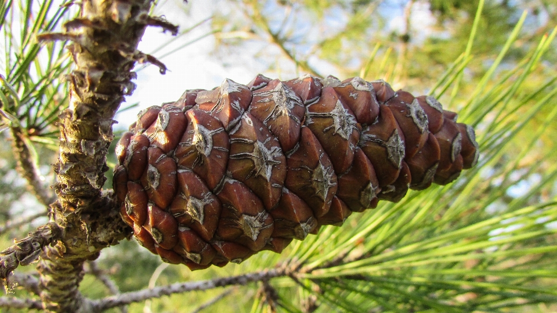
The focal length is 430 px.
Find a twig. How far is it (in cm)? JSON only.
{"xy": [29, 168], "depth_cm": 16.1}
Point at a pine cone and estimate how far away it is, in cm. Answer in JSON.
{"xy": [276, 162], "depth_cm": 10.8}
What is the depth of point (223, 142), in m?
0.107
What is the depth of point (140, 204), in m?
0.106
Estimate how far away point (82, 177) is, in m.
0.101
